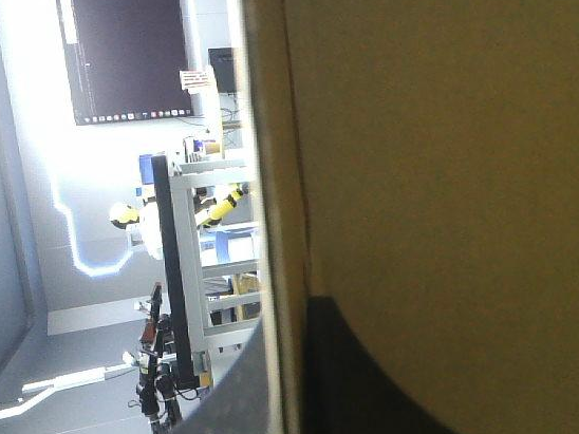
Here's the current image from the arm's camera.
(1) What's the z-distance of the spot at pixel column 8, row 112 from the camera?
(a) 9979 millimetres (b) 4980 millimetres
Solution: (b)
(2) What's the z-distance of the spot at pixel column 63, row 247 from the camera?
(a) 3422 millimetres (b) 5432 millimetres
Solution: (b)
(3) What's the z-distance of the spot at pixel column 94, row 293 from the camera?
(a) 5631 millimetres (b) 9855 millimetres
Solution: (a)
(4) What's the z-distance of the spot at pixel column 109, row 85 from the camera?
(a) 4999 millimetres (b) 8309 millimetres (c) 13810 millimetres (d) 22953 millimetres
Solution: (a)
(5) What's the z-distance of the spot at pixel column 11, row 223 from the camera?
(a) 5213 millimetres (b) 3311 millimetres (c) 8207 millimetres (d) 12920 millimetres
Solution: (a)
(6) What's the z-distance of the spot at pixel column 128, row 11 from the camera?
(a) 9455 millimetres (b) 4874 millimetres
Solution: (b)
